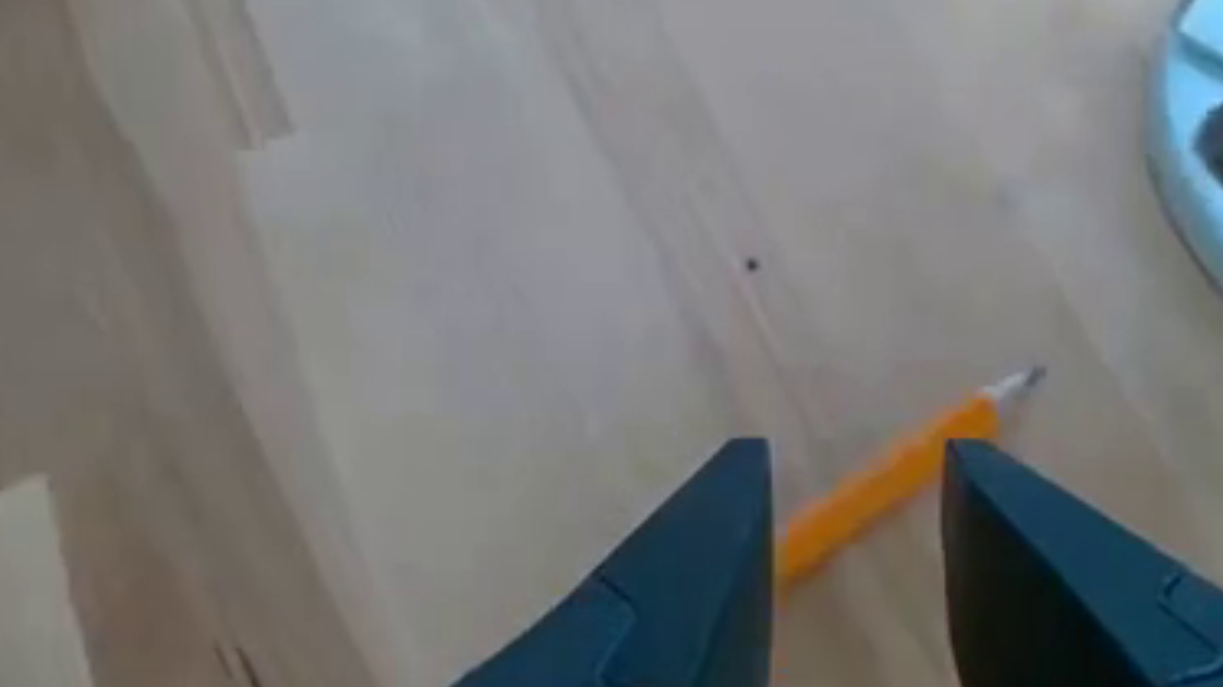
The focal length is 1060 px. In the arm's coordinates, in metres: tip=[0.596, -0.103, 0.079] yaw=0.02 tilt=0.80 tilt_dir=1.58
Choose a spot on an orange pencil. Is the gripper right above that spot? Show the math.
Orange pencil: pixel (897, 482)
Where the gripper would land: (813, 599)
Gap right in the picture ≈ 0.015 m
Gap up in the picture ≈ 0.020 m
Picture right, in the arm's axes = (cos(yaw), sin(yaw)) = (cos(0.02), sin(0.02)) = (1.000, 0.020)
Picture up, in the arm's axes = (-sin(yaw), cos(yaw)) = (-0.020, 1.000)
Move = gap right * picture right + gap up * picture up = 0.015 * (1.000, 0.020) + 0.020 * (-0.020, 1.000) = (0.015, 0.020) m
New position = tip + move = (0.596, -0.103) + (0.015, 0.020) = (0.611, -0.083) m
Distance to move = sqrt(0.015^2 + 0.020^2) = 0.025 m
Lined up (within 0.02 m)? 0.025 >= 0.02, so no
